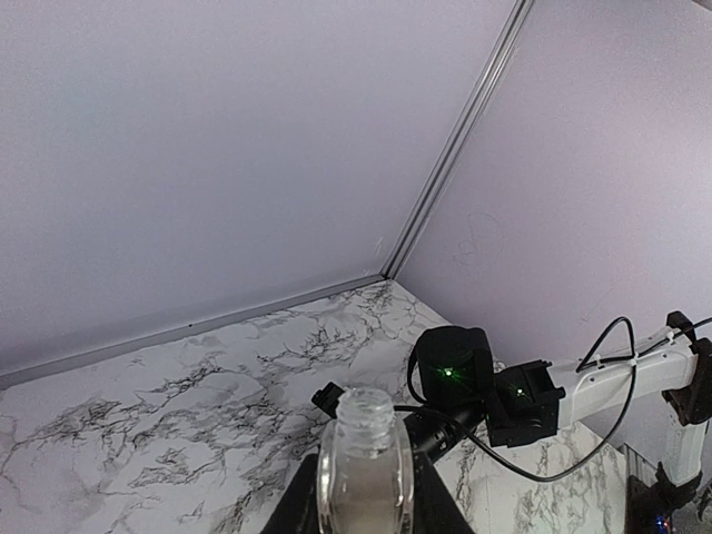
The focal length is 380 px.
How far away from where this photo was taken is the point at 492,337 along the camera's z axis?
84.0cm

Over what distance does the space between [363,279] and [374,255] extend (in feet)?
0.202

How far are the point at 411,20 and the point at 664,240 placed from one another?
630 mm

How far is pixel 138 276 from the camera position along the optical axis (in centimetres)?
40.2

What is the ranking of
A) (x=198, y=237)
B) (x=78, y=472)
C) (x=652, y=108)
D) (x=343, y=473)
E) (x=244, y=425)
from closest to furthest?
(x=343, y=473)
(x=78, y=472)
(x=244, y=425)
(x=198, y=237)
(x=652, y=108)

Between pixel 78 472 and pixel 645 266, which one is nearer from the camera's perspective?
pixel 78 472

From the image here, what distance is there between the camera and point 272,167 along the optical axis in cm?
47.7

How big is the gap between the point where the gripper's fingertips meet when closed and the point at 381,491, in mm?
22

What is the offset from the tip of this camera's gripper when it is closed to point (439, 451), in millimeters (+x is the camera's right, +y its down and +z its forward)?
(74, 119, 241)

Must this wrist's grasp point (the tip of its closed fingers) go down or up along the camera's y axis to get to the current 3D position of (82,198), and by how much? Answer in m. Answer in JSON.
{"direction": "up", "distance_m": 0.127}

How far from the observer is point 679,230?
563 mm

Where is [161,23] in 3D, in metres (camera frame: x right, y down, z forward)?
(-0.181, -0.225, 0.253)

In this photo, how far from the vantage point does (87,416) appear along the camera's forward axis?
299mm

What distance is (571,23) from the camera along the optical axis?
1.975ft

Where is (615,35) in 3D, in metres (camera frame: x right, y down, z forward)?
(0.529, -0.501, 0.552)

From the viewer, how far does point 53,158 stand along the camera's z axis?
248mm

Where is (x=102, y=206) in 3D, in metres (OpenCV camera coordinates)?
(-0.266, -0.069, 0.317)

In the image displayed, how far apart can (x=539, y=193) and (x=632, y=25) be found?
446 mm

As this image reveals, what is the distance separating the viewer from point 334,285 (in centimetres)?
79.6

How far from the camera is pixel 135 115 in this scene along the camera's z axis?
11.46 inches

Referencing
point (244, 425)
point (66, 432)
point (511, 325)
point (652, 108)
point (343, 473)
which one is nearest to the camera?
point (343, 473)

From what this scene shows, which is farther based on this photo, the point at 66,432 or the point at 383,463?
the point at 66,432

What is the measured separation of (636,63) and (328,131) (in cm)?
65.2

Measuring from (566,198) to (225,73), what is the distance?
2.211ft

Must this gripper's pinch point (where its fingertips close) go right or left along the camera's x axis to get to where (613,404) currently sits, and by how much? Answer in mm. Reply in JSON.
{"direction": "right", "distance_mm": 267}

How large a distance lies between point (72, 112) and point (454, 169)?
756 millimetres

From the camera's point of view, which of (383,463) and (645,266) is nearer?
(383,463)
